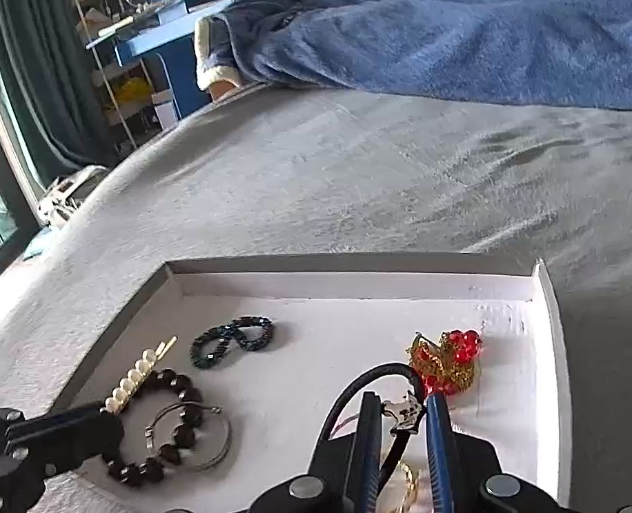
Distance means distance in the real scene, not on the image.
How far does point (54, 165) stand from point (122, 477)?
189.9cm

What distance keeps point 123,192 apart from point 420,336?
527mm

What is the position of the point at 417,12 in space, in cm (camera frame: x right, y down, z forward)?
(17.9, -50.1, 74.4)

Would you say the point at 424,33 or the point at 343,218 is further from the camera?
the point at 424,33

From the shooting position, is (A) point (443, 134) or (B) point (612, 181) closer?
(B) point (612, 181)

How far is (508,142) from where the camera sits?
46.2cm

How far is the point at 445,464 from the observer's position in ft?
0.257

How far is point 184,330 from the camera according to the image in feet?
1.050

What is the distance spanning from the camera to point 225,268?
12.75 inches

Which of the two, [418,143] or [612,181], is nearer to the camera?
[612,181]

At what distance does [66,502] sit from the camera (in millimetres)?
210

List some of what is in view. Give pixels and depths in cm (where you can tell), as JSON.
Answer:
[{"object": "black hair tie", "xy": [368, 380]}, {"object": "tray", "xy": [550, 321], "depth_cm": 19.1}]

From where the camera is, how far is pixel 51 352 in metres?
0.347

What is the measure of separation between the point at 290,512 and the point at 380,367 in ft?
0.538

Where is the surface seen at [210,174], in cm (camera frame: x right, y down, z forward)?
(-15.4, -11.9, 59.3)

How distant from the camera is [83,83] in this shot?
1.731m

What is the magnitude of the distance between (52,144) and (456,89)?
5.649 ft

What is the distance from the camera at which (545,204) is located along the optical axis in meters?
0.337
